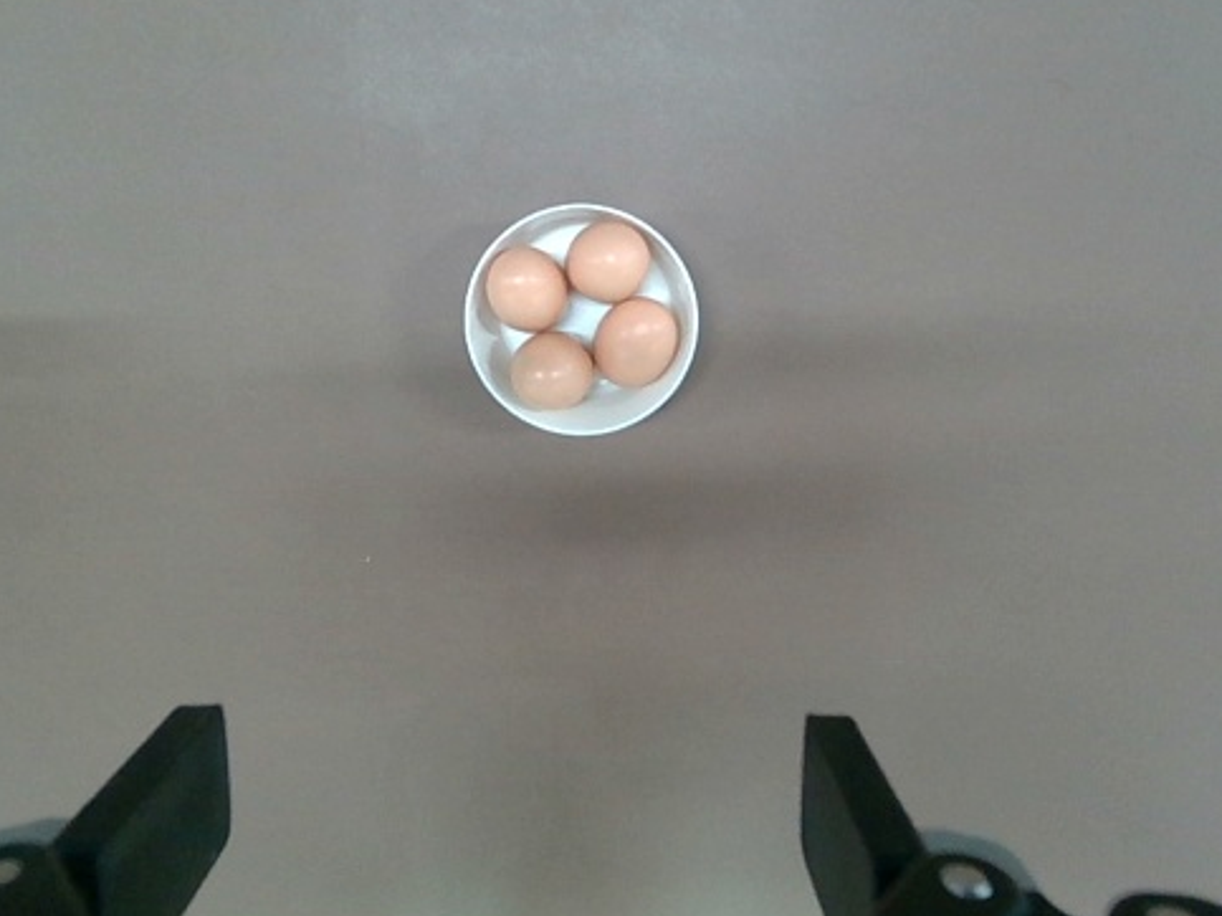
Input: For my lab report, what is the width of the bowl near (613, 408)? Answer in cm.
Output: 12.0
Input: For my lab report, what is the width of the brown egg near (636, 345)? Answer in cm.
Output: 4.1
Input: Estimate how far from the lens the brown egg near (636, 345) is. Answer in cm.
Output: 49.5
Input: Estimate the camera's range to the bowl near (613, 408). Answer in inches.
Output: 20.4
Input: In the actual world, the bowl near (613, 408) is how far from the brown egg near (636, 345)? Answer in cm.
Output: 4.1
